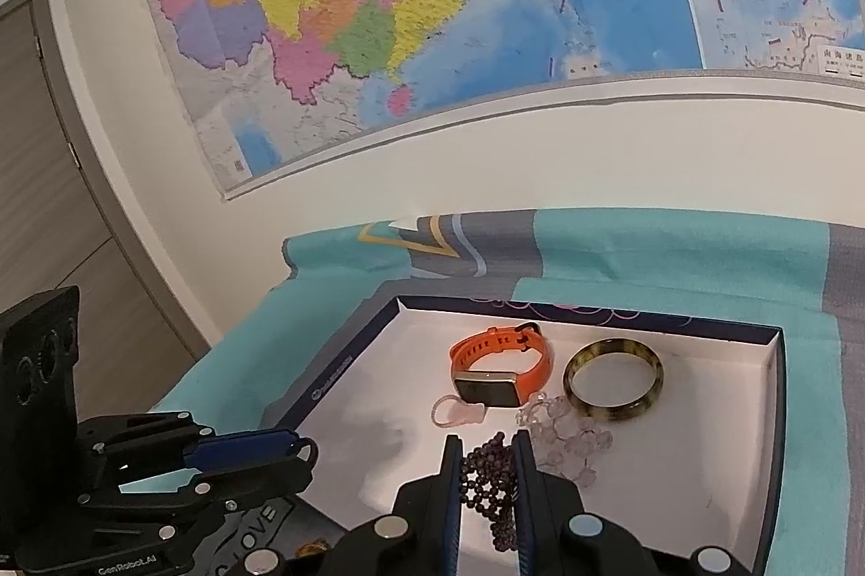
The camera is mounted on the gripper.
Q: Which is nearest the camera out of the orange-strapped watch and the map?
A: the orange-strapped watch
